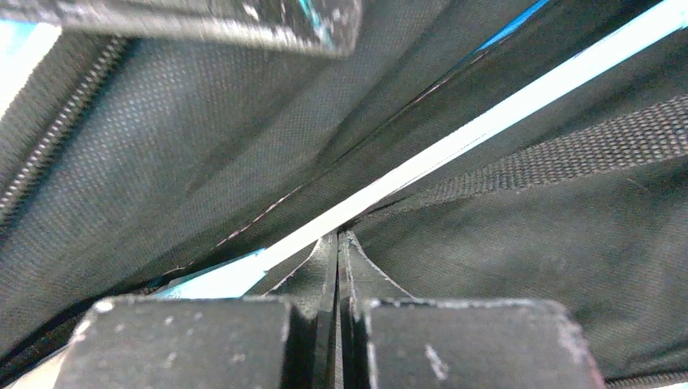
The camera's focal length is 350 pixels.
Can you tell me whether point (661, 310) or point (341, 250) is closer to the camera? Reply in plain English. Of point (661, 310) and point (341, 250), the shallower in depth is point (341, 250).
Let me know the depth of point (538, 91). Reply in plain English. From the lens, point (538, 91) is about 113 mm away.
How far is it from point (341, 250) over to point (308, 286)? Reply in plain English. The estimated distance from point (308, 286) to point (341, 250) is 32 mm.
